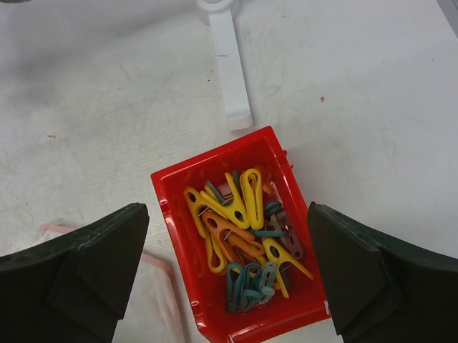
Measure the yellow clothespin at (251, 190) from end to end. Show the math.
Physical size ≈ 5.7 cm
Edge pixels: (250, 168), (253, 228)
Apparent size = √((253 − 250)² + (228 − 168)²) = 60 px
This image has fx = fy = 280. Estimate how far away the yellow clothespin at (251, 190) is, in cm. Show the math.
Depth = focal length × physical size ÷ apparent size = 280 × 5.7 ÷ 60 = 26.6 cm
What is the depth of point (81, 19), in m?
0.403
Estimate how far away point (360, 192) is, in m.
0.303
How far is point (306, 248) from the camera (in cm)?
26.4
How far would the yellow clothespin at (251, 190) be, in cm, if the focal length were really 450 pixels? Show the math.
Depth = focal length × physical size ÷ apparent size = 450 × 5.7 ÷ 60 = 42.8 cm
